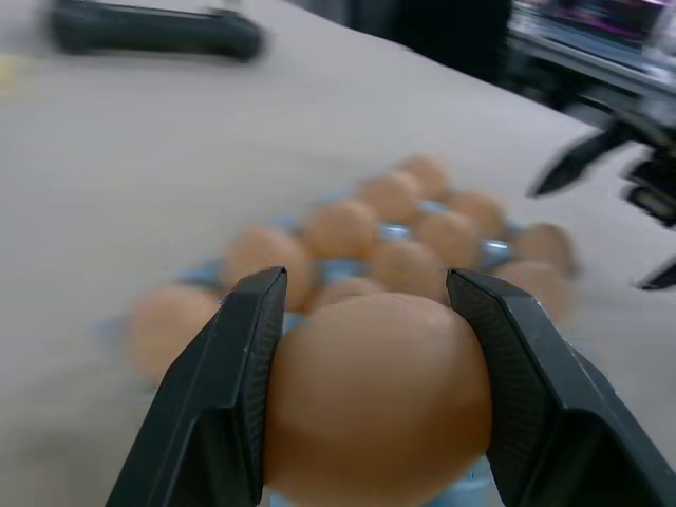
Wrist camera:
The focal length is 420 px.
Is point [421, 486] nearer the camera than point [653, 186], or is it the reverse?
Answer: point [421, 486]
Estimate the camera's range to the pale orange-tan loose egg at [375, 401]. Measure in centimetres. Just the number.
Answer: 6.9
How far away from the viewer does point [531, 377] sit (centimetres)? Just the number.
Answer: 6.2
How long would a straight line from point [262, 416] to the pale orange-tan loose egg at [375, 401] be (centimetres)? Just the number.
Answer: 1.9
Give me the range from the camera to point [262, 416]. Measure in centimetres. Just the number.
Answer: 7.0
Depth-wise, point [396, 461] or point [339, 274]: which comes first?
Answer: point [396, 461]
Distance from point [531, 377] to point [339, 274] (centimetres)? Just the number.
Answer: 16.7
